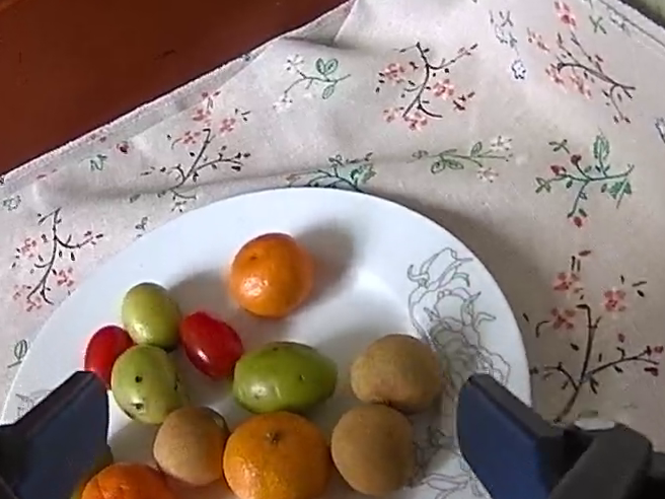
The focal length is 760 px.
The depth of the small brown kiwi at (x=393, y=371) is 9.3 in.
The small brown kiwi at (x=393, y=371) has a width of 1.2 in.
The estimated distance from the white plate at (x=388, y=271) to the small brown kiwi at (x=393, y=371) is 2.2 in.
